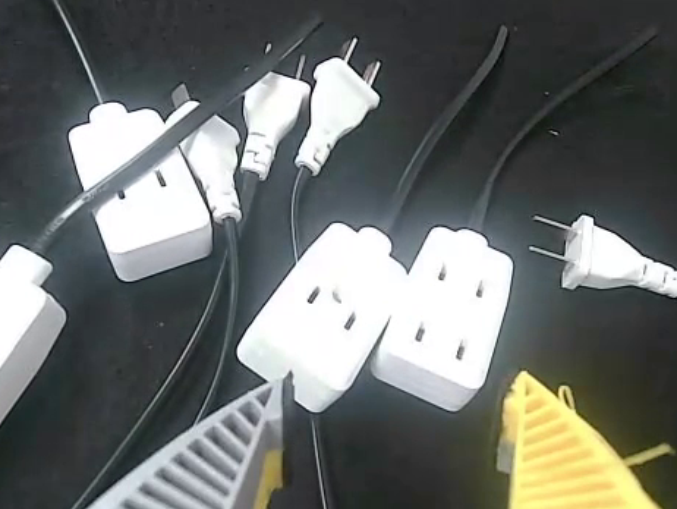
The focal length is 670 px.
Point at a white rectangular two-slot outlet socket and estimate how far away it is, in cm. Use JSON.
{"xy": [434, 352], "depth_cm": 18.1}
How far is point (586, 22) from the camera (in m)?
0.29
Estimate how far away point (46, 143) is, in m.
0.22
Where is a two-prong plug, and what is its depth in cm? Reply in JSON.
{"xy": [343, 97], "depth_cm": 23.5}
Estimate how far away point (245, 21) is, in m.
0.27
